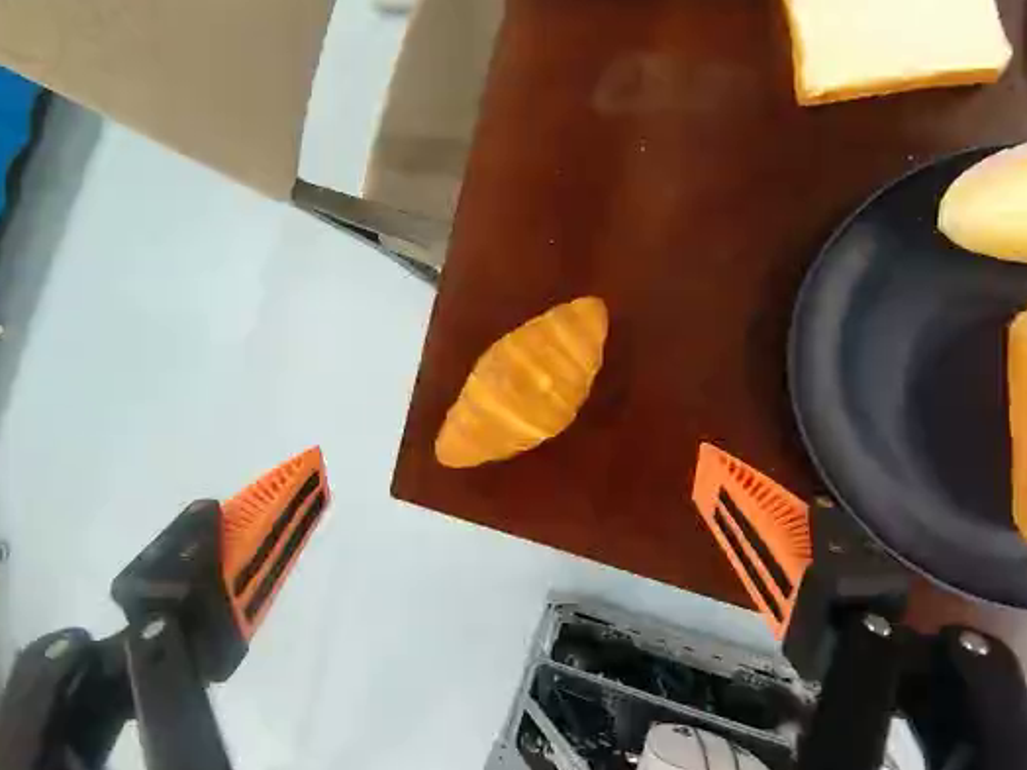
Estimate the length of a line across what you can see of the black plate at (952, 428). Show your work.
Real size ≈ 24.8 cm
Endpoints: (952, 155), (952, 590)
Apparent size = 590 - 155 = 435 px
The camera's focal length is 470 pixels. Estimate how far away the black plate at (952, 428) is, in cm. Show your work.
Depth = focal length * real size / apparent size = 470 * 24.8 / 435 = 26.8 cm
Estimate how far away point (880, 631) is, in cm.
10.3
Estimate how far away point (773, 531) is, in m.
0.13
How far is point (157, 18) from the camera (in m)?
0.39
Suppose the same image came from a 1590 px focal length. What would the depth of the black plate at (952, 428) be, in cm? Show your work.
Depth = focal length * real size / apparent size = 1590 * 24.8 / 435 = 90.6 cm
